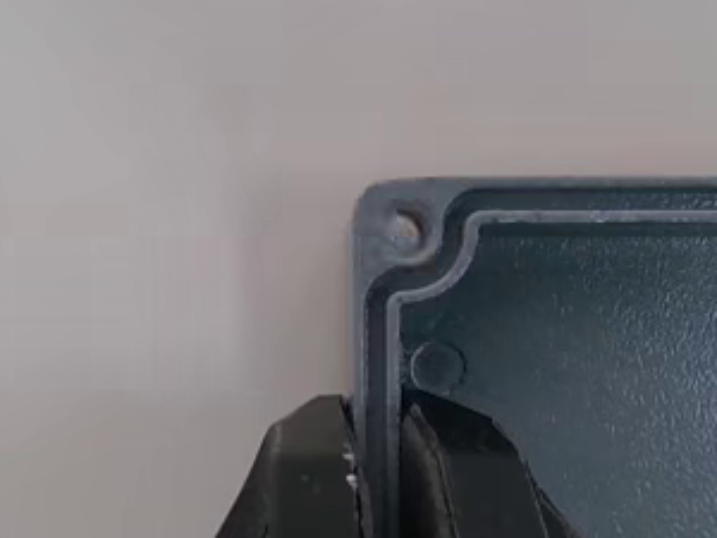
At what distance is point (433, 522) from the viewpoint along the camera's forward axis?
0.072 metres

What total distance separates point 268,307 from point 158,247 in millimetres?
14

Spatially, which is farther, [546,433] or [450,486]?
[546,433]

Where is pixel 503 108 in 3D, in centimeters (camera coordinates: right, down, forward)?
(1.6, -1.8, 10.8)

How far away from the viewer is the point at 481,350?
10.0 centimetres

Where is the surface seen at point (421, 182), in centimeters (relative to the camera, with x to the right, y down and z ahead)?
(0.6, -0.8, 8.7)

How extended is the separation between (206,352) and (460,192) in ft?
0.117

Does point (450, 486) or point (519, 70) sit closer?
point (450, 486)

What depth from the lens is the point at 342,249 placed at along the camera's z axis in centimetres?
10.6

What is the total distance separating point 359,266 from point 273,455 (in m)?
0.021

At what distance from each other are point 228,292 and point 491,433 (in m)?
0.037

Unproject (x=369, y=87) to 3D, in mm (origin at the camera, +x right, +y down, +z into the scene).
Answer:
(1, -20, 107)

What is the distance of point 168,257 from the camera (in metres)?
0.105

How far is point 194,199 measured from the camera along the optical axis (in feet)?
0.346

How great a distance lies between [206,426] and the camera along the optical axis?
10.5cm

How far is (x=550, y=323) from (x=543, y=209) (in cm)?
1.7

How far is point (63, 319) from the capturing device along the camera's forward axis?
10.4cm

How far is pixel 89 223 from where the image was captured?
0.344 ft

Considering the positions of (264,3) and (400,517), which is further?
(264,3)

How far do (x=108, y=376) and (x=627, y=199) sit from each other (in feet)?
0.190

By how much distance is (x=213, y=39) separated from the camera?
0.106 metres
